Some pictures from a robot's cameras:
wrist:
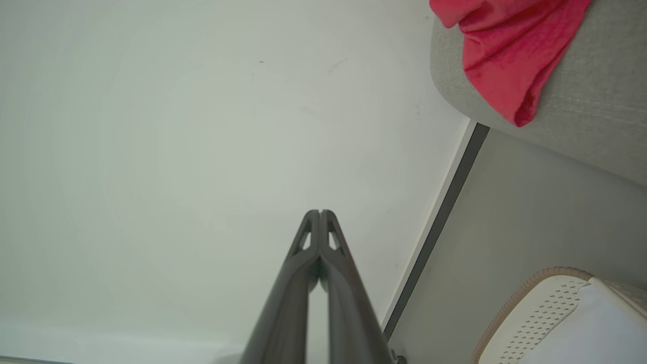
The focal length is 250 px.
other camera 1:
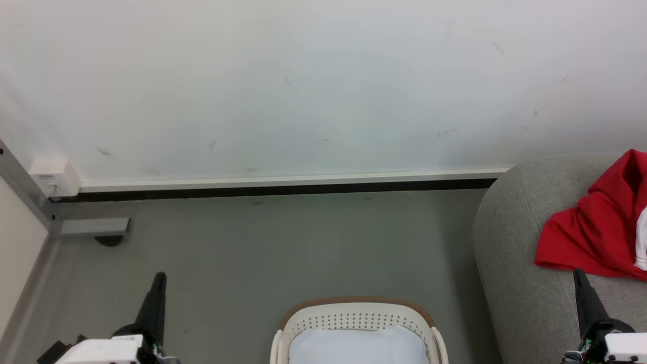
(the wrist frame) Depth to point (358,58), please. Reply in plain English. Roughly 54.4 cm from the viewpoint.
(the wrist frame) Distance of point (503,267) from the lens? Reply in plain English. It's about 56.2 cm away.
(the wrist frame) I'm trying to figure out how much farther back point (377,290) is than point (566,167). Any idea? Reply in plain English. Just about 42.2 cm.
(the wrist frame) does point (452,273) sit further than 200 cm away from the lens no
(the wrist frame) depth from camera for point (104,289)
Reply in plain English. About 80.6 cm from the camera.
